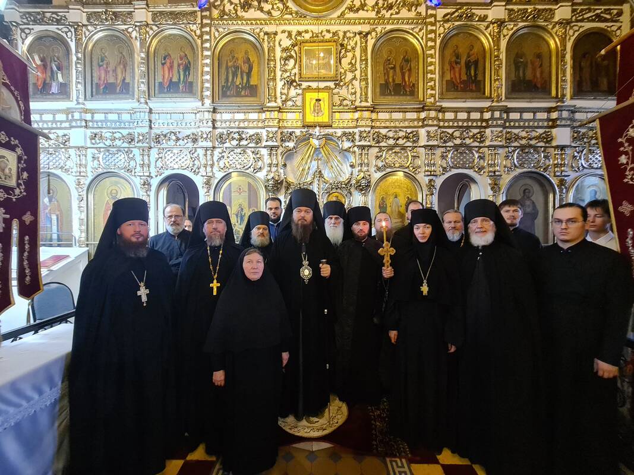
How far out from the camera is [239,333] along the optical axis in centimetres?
262

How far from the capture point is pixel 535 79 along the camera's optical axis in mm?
8930

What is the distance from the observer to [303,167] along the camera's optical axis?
29.3 feet

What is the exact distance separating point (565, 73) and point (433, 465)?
37.0 ft

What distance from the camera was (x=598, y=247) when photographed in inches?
105

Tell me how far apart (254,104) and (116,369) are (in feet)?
27.1

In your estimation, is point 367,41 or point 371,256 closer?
point 371,256

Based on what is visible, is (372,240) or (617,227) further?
(372,240)

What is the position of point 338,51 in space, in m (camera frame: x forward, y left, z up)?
(8.72, -0.66, 5.55)

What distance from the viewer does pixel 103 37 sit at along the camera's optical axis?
895 centimetres

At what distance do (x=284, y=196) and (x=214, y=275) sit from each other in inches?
238

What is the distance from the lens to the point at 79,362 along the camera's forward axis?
2410mm

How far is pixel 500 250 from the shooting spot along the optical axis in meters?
2.95

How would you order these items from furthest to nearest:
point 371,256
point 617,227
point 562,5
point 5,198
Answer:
point 562,5 → point 371,256 → point 617,227 → point 5,198

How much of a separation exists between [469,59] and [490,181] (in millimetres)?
3764

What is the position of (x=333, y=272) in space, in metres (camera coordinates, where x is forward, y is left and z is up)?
(3.61, -0.20, -0.43)

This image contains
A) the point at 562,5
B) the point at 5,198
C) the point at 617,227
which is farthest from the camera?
the point at 562,5

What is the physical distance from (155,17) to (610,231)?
39.5 feet

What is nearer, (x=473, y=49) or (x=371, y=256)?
(x=371, y=256)

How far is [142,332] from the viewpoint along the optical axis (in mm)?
2645

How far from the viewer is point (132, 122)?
29.0 feet

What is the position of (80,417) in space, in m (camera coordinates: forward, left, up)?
(2.40, 1.95, -1.49)

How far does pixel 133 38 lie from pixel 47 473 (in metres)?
10.8
